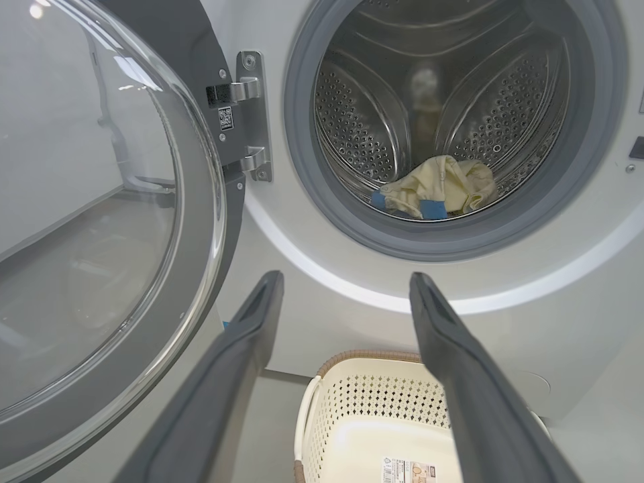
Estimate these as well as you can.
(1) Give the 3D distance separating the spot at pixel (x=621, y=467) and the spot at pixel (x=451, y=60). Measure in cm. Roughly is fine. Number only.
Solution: 71
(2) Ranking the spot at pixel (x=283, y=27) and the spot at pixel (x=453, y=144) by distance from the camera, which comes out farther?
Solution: spot at pixel (x=453, y=144)
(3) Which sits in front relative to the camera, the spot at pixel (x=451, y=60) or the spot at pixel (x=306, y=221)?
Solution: spot at pixel (x=306, y=221)
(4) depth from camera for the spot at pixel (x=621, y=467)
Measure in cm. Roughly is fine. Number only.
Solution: 46
